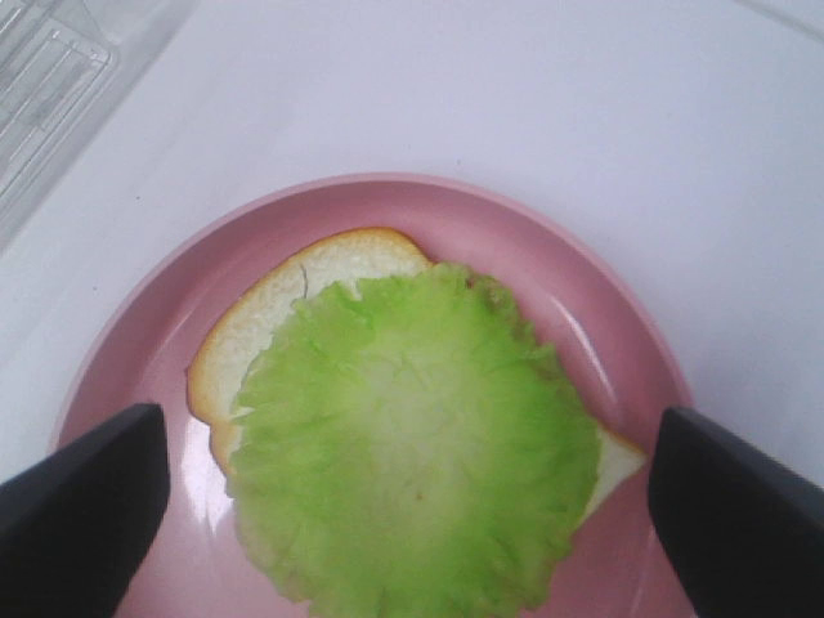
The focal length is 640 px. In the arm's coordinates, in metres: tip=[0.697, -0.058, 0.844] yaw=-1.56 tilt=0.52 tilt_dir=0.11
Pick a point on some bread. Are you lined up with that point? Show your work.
Bread: at (367, 251)
Where the gripper would land: (422, 424)
Offset right in the image ≈ -0.019 m
Offset up in the image ≈ 0.058 m
Image right, in the arm's axes = (cos(yaw), sin(yaw)) = (cos(-1.56), sin(-1.56)) = (0.011, -1.000)
Image up, in the arm's axes = (-sin(yaw), cos(yaw)) = (1.000, 0.011)
Move = offset right × image right + offset up × image up = -0.019 × (0.011, -1.000) + 0.058 × (1.000, 0.011) = (0.058, 0.020) m
New position = tip + move = (0.697, -0.058) + (0.058, 0.020) = (0.755, -0.038) m
Length of the move = √(0.058² + 0.020²) = 0.061 m
Lined up (within 0.02 m)? 0.061 ≥ 0.02, so no
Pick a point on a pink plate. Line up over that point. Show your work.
Pink plate: at (196, 572)
Where the gripper would land: (422, 424)
Offset right in the image ≈ -0.077 m
Offset up in the image ≈ -0.050 m
Image right, in the arm's axes = (cos(yaw), sin(yaw)) = (cos(-1.56), sin(-1.56)) = (0.011, -1.000)
Image up, in the arm's axes = (-sin(yaw), cos(yaw)) = (1.000, 0.011)
Move = offset right × image right + offset up × image up = -0.077 × (0.011, -1.000) + (-0.050) × (1.000, 0.011) = (-0.051, 0.076) m
New position = tip + move = (0.697, -0.058) + (-0.051, 0.076) = (0.646, 0.018) m
Length of the move = √((-0.051)² + 0.076²) = 0.092 m
Lined up to begin with (within 0.02 m)? 0.092 ≥ 0.02, so no
